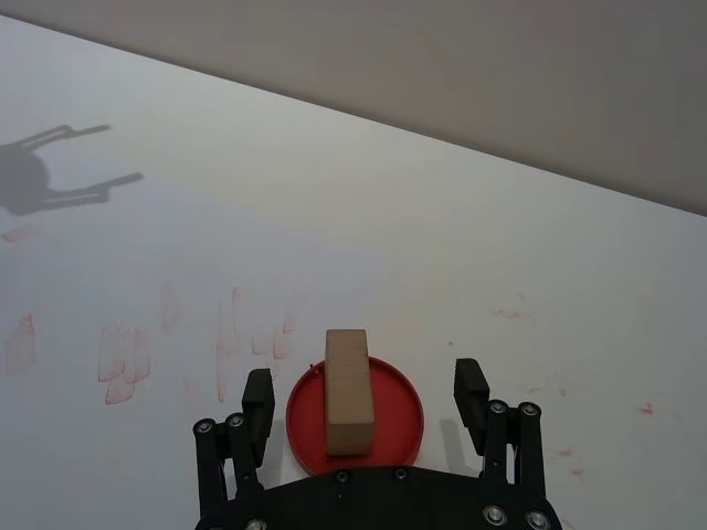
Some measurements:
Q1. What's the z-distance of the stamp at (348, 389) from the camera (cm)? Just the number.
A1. 17.8

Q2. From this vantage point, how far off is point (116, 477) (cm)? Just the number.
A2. 18.2

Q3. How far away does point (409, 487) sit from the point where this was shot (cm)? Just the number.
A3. 10.6

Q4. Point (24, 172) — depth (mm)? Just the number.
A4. 319

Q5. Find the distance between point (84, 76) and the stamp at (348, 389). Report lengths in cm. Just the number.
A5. 44.9

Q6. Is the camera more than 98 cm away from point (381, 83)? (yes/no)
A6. No.

